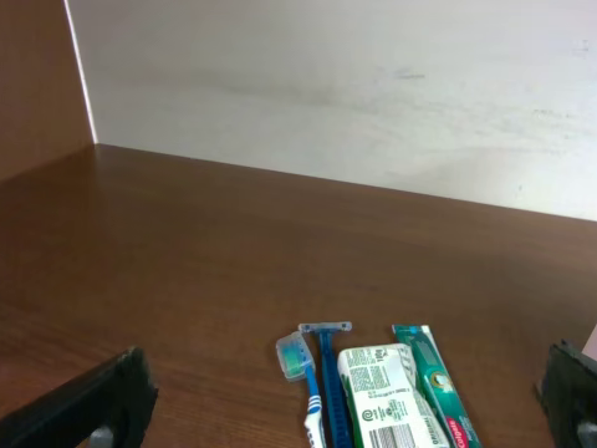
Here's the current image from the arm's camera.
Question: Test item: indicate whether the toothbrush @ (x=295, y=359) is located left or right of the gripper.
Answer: left

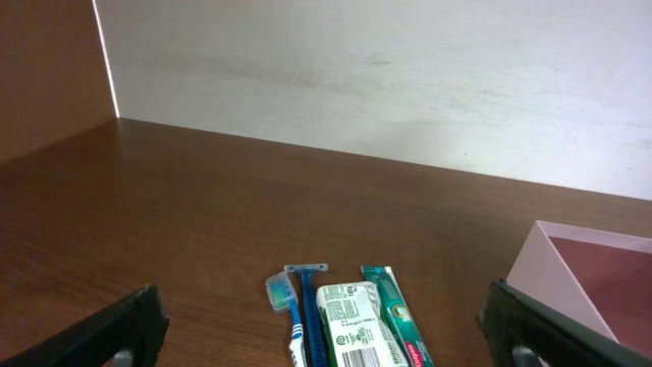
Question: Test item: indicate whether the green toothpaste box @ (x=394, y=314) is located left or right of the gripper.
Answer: right

